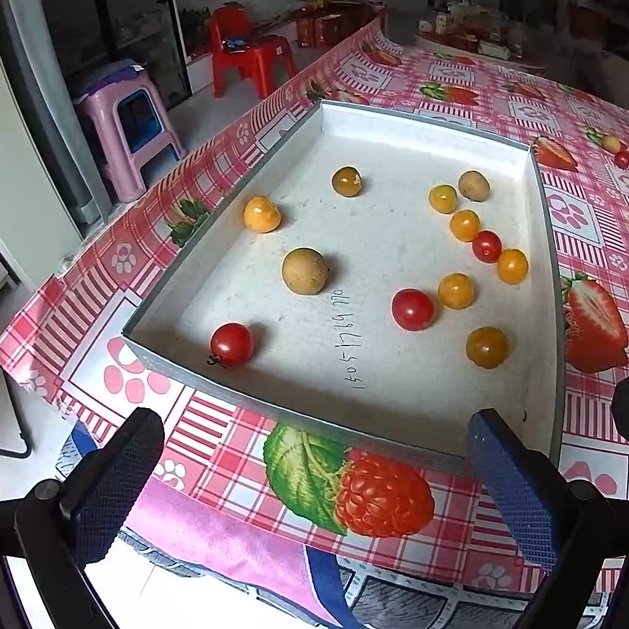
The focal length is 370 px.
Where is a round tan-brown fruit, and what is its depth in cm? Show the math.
Pixel: (306, 271)
Edge pixels: (281, 265), (327, 278)
Size in the image = √((327 - 281)² + (278 - 265)²) = 48 px
Actual size ≈ 2.6 cm
Depth = focal length · actual size / size in the image = 370 · 2.6 / 48 = 20.0 cm
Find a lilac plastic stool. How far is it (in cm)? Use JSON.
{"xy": [128, 125], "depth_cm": 122.6}
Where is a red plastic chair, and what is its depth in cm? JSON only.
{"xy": [251, 53], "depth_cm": 161.2}
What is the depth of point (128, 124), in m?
1.239
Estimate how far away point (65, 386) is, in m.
0.169
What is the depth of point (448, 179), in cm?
29.1
